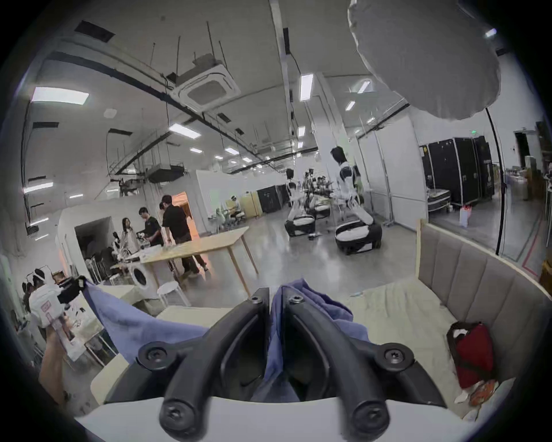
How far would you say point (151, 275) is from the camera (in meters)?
2.12

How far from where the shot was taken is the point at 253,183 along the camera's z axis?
774.5 centimetres

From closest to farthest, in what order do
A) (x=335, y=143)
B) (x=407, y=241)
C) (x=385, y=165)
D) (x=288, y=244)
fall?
1. (x=407, y=241)
2. (x=385, y=165)
3. (x=288, y=244)
4. (x=335, y=143)

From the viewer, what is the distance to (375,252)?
79.99 inches

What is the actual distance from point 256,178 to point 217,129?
3.44m

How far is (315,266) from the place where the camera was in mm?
2247

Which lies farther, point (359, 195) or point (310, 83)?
point (310, 83)

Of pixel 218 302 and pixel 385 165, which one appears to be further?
pixel 385 165

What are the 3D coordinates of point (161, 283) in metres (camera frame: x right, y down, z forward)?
(-1.997, 1.080, 2.257)

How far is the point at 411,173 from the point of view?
5.882ft

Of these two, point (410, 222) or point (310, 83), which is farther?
point (310, 83)

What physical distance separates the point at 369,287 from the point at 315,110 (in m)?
5.77

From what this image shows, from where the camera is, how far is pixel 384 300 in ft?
2.32

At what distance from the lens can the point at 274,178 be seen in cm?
766.0

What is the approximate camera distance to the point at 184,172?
6610mm

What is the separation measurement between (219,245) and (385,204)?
3161mm

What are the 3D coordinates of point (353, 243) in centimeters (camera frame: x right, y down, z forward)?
(110.2, 32.0, 213.3)

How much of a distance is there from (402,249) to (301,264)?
1.55 m

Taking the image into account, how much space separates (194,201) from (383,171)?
23.205 feet

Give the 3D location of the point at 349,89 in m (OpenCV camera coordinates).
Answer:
(3.222, -5.819, 5.151)

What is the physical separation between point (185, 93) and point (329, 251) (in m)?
3.69

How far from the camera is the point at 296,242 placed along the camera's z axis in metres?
3.43

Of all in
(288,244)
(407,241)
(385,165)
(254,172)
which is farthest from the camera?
(254,172)
